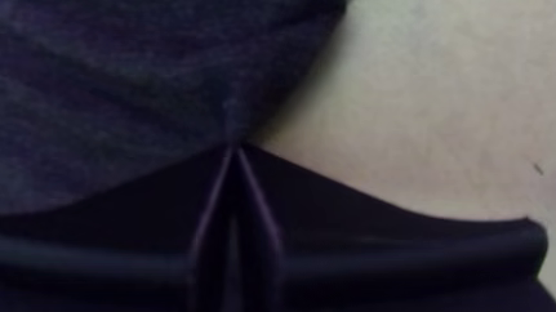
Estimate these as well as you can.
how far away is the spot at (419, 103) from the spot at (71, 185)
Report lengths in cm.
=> Around 11.0 centimeters
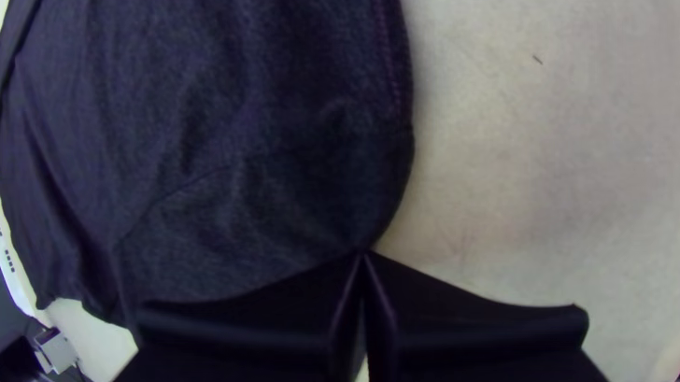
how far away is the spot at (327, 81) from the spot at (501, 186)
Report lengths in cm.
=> Around 6.5 centimeters
